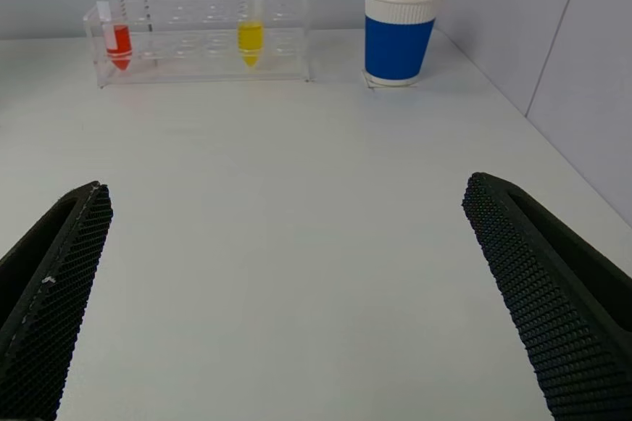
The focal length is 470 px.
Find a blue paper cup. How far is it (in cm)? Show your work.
Position in the image: (401, 1)
Endpoints: (365, 33), (430, 33)
Size in pixels = 430 - 365 = 65 px
Physical size ≈ 6.2 cm
Distance = focal length · physical size / size in pixels = 470 · 6.2 / 65 = 44.8 cm
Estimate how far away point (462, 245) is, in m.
0.309
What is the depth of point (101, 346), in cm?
25.5
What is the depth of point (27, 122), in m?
0.465
